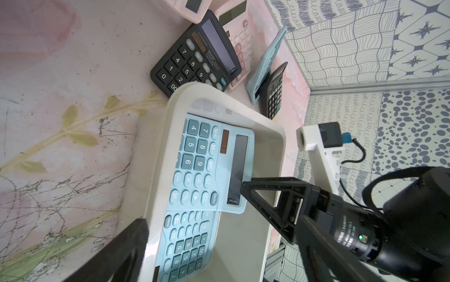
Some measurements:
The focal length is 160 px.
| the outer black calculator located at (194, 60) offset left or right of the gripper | Left: 46 millimeters |
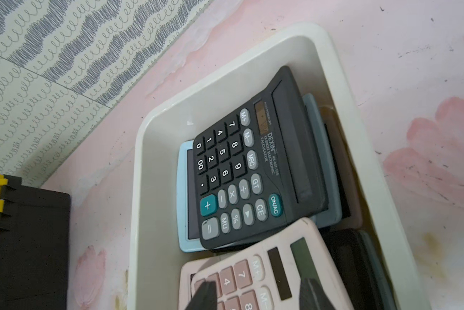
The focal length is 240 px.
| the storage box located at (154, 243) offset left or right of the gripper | Left: 98 millimeters |
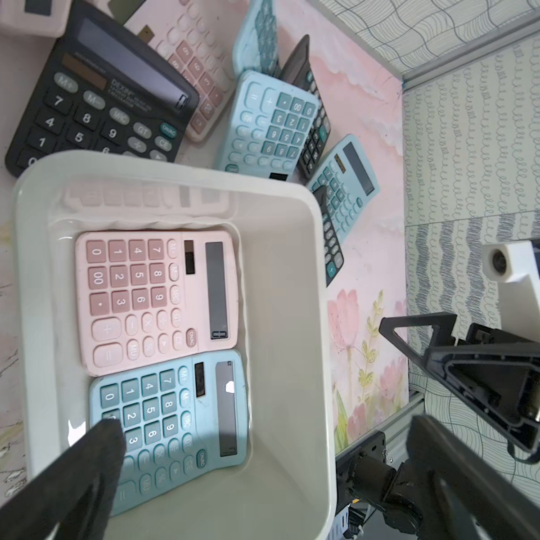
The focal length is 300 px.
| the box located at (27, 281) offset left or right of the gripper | Left: 109 millimeters |
